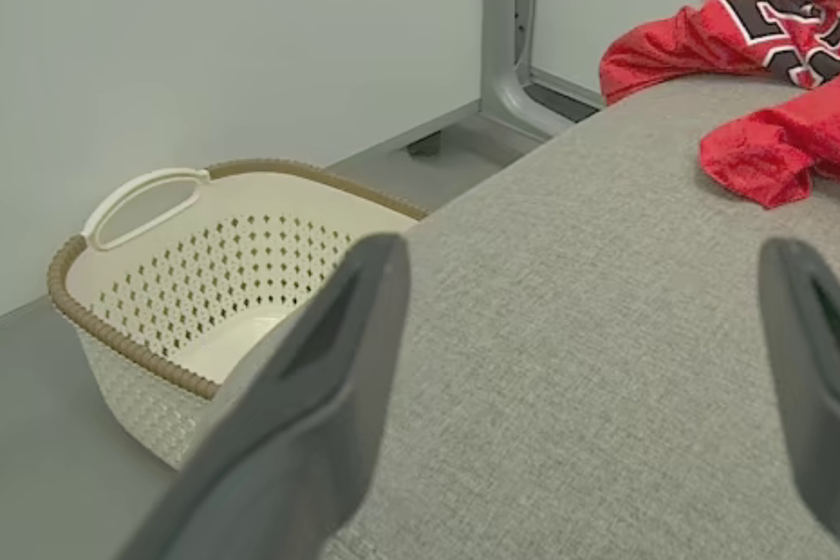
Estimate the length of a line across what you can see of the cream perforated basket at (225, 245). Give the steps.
Real span ≈ 24.1 cm
Edges: (95, 377), (305, 165)
Apparent span = √((305 − 95)² + (377 − 165)²) = 298 px
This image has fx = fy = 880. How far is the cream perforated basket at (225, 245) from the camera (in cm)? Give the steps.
Depth = focal length × real span / apparent span = 880 × 24.1 / 298 = 71.2 cm
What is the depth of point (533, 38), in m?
1.144
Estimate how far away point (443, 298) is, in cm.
32.1
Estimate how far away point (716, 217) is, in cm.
35.9
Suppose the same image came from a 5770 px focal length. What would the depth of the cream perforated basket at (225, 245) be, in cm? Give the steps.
Depth = focal length × real span / apparent span = 5770 × 24.1 / 298 = 466.6 cm
